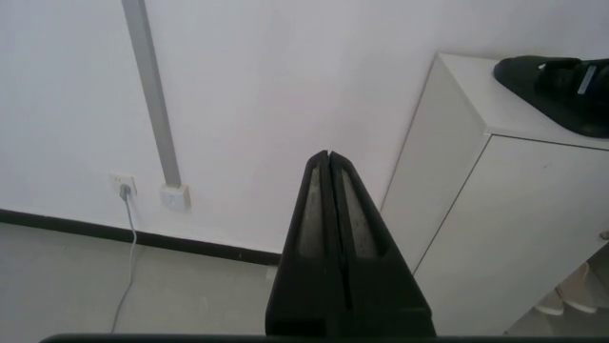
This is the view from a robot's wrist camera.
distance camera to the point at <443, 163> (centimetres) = 44
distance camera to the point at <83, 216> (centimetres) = 92
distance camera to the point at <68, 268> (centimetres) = 89
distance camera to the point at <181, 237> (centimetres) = 93
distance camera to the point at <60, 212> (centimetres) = 92
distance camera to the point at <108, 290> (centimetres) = 86
